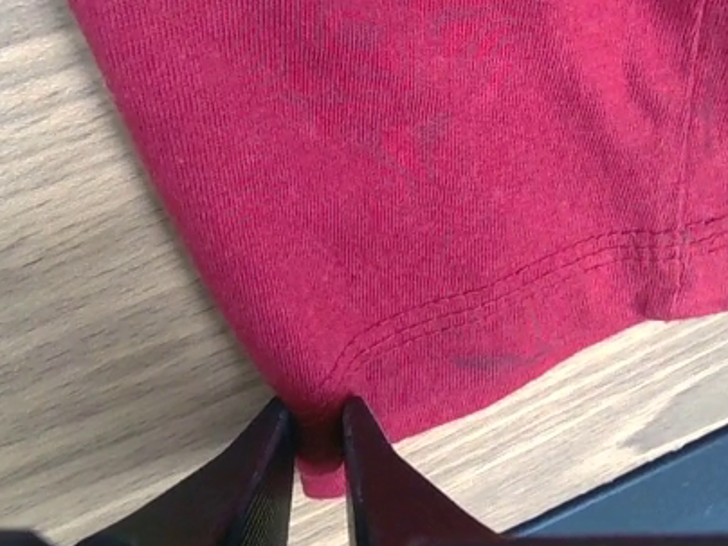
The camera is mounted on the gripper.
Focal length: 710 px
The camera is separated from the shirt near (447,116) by 12.6 centimeters.
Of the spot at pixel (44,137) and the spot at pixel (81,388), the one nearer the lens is the spot at pixel (44,137).
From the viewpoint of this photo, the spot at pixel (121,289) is 12.1 centimeters away.
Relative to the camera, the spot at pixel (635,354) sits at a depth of 19.0 centimeters.
